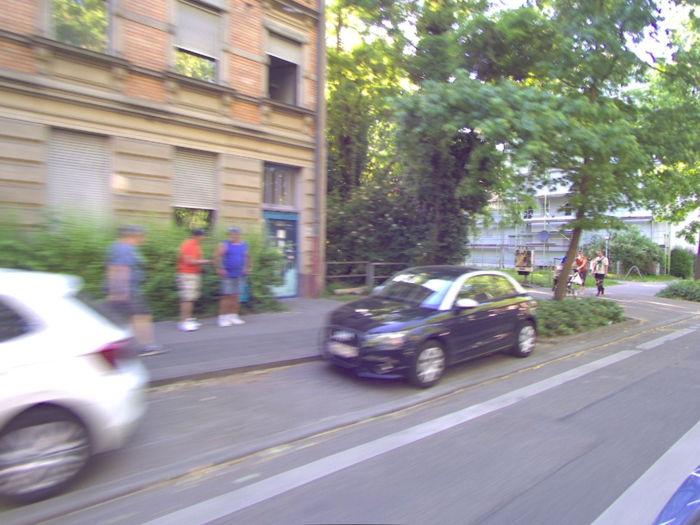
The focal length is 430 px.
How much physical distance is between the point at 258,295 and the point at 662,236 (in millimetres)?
33324

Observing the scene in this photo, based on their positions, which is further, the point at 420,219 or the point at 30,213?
the point at 420,219

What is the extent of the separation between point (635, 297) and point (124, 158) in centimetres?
1699

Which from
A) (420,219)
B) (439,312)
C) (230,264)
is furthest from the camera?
(420,219)

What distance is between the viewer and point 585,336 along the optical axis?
863 cm

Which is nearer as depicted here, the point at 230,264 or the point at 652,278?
the point at 230,264

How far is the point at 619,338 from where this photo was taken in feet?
28.7

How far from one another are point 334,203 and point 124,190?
9.62m

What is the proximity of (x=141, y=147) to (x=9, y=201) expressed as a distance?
8.35ft

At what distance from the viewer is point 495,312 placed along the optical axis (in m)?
6.32

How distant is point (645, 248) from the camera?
26.8 meters

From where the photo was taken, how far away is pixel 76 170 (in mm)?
8866

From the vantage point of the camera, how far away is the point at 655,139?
10.2 meters

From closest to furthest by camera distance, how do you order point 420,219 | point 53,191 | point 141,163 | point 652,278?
1. point 53,191
2. point 141,163
3. point 420,219
4. point 652,278

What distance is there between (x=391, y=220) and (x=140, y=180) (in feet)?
27.5

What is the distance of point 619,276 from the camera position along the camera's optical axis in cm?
2720

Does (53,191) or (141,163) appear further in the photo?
(141,163)

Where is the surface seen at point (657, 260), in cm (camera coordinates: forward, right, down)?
(3004, 2150, -10)

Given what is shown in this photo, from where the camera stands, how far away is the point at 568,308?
9.52 m

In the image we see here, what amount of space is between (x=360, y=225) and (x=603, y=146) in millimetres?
8700

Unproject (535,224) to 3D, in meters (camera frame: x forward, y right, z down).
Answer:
(37.49, 16.09, -3.18)

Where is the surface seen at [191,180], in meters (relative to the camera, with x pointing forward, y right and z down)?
(10.29, -3.74, -1.86)

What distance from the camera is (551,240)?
3554 centimetres
